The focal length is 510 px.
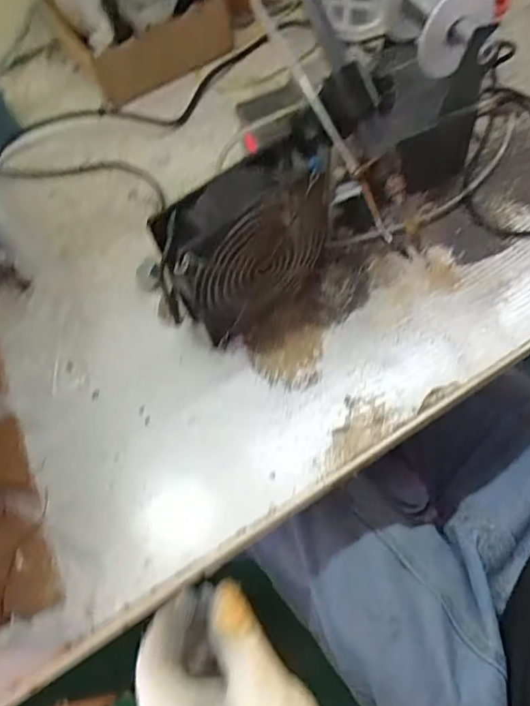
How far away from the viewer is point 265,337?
1.447 ft

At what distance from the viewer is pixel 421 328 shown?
424 millimetres

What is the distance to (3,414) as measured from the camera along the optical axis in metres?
0.416

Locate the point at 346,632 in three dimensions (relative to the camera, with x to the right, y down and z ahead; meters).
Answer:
(0.071, 0.246, 0.404)

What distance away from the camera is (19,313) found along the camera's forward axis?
472 millimetres

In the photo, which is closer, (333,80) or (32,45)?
(333,80)

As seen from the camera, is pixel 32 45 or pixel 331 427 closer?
pixel 331 427

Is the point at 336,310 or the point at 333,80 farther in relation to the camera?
the point at 336,310

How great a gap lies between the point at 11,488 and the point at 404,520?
62.4cm

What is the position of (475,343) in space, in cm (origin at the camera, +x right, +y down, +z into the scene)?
(17.4, -0.4, 41.0)

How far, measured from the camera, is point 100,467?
0.401 m

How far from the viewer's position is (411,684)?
1.185 feet

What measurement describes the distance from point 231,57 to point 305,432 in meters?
0.440

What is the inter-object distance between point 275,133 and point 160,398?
0.782 ft

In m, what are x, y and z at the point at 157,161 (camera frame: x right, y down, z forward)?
(-0.104, -0.182, 0.550)

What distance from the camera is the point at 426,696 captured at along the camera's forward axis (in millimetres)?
351

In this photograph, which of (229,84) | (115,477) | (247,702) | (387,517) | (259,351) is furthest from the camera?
(387,517)

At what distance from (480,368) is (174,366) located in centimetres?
25.1

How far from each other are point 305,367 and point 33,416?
224mm

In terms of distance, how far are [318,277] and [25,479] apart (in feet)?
0.958

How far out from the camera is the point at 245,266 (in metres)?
0.380

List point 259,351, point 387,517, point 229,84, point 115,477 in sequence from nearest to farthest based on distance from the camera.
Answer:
point 115,477 → point 259,351 → point 229,84 → point 387,517

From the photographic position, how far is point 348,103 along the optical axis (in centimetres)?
35.9
